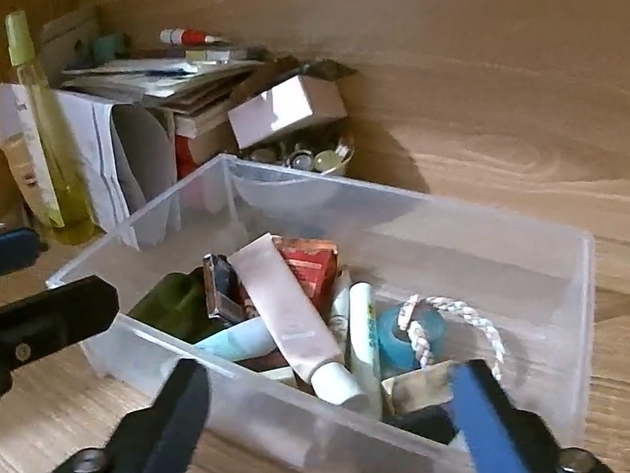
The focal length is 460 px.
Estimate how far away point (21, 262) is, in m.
0.17
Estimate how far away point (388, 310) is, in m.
0.27
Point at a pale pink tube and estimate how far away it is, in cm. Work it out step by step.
Pixel: (297, 325)
Endpoints: (276, 345), (320, 318)
Size in the image = sqrt((320 - 276)**2 + (345 - 318)**2) = 52 px
Real size ~ 2.9 cm
Depth = focal length * real size / size in the image = 460 * 2.9 / 52 = 25.7 cm
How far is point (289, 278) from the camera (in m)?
0.28
